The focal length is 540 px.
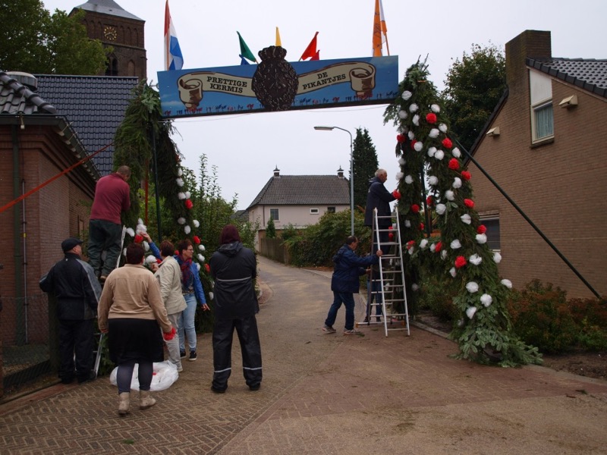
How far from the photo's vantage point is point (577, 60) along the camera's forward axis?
1516 cm

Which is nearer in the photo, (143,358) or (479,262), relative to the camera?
(143,358)

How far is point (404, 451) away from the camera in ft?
15.2

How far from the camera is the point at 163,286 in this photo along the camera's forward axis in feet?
24.2

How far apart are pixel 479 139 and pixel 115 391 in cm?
1499

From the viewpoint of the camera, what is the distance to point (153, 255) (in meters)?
8.63

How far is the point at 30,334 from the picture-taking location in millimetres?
7355

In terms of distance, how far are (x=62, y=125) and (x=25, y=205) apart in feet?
4.72

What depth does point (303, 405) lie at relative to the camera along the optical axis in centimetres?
594

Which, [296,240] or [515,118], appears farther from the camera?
[296,240]

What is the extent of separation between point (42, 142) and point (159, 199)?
2955 millimetres

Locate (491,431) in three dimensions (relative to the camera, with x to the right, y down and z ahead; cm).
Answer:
(172, 187, 499)

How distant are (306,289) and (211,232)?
8.13 meters

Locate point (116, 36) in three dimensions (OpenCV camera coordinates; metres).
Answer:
(-21.31, -21.83, 62.00)

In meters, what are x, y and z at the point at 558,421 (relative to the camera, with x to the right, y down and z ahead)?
(2.45, 1.87, 5.24)

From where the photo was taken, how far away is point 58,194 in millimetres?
10602

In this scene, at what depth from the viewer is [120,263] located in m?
8.57

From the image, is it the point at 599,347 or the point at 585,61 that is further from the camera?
the point at 585,61

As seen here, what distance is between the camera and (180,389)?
21.9 ft

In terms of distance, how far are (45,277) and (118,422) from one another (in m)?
2.53

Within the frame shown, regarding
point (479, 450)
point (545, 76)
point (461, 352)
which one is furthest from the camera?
point (545, 76)

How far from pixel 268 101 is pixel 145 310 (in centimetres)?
516

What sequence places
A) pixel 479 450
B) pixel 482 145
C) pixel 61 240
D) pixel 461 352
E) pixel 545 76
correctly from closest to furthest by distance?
pixel 479 450 < pixel 461 352 < pixel 61 240 < pixel 545 76 < pixel 482 145
